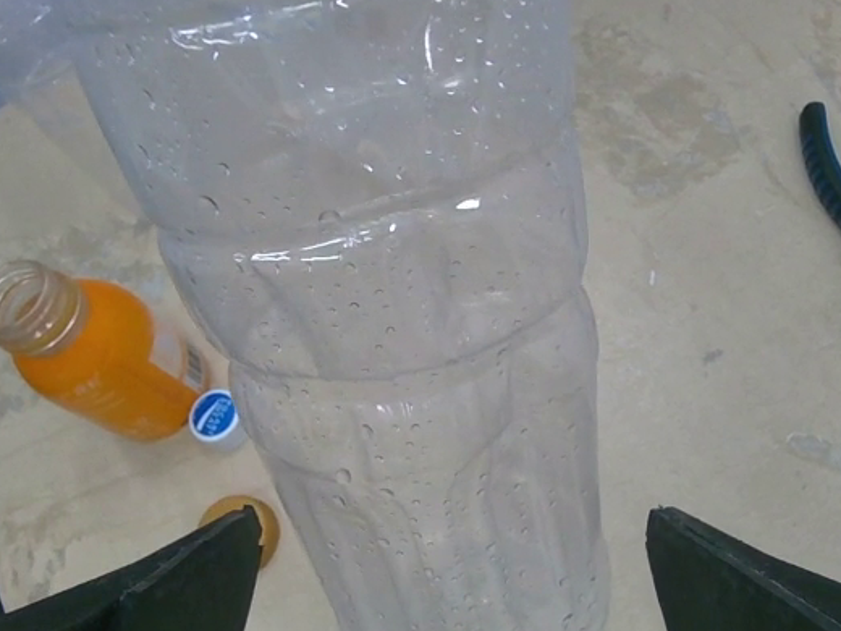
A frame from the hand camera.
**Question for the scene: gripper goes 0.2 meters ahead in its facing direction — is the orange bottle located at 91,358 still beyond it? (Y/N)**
N

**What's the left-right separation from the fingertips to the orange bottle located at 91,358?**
left by 0.164 meters

